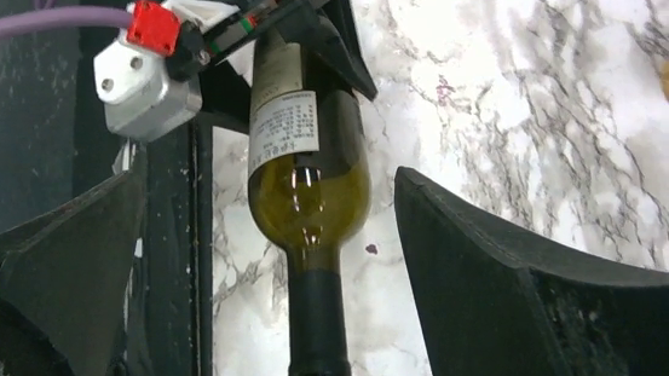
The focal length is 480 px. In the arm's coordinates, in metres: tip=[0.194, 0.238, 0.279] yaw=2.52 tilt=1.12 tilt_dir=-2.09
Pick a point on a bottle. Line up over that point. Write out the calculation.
Bottle: pixel (310, 180)
Going straight down, the gripper lands at: (320, 202)
Offset right in the image ≈ -0.005 m
Offset up in the image ≈ 0.012 m
Image right, in the arm's axes = (cos(yaw), sin(yaw)) = (cos(2.52), sin(2.52)) = (-0.813, 0.582)
Image up, in the arm's axes = (-sin(yaw), cos(yaw)) = (-0.582, -0.813)
Move = offset right × image right + offset up × image up = -0.005 × (-0.813, 0.582) + 0.012 × (-0.582, -0.813) = (-0.003, -0.013) m
New position = tip + move = (0.194, 0.238) + (-0.003, -0.013) = (0.191, 0.225) m
Distance to move = √((-0.003)² + (-0.013)²) = 0.013 m
Already lined up (within 0.02 m)? 0.013 < 0.02, so yes
